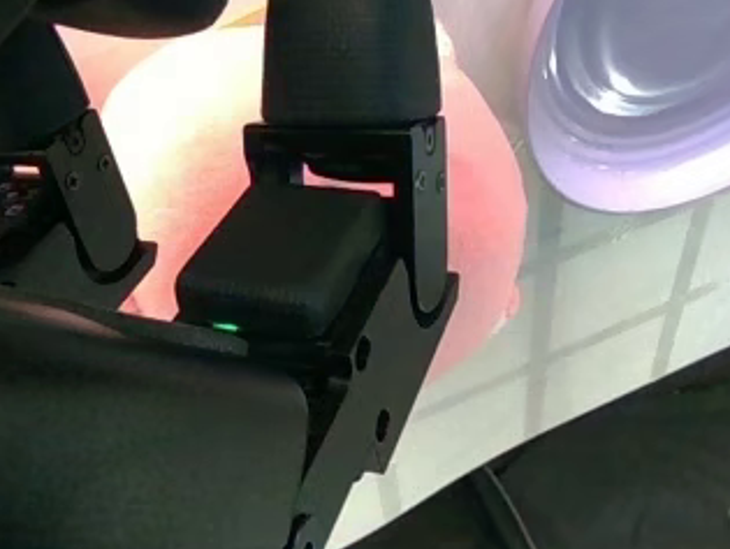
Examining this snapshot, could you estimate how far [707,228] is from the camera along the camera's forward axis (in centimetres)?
45.9

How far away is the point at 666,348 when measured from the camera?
540 mm

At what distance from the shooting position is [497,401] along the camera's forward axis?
49.5cm

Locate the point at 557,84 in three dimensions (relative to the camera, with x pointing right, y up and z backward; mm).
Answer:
(69, 69, -328)

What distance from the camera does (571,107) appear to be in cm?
34.1

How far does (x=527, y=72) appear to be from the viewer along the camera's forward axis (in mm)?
307

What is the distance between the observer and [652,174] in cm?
39.0

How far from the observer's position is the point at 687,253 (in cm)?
47.0

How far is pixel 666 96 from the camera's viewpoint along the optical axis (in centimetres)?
36.4

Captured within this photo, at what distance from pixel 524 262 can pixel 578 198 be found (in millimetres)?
51

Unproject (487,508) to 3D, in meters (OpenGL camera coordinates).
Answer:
(0.102, -0.195, -0.798)

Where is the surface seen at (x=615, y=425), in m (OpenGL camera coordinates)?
(0.225, -0.134, -0.852)

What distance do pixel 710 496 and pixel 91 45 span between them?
2.457ft

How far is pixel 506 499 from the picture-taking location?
80.9 centimetres
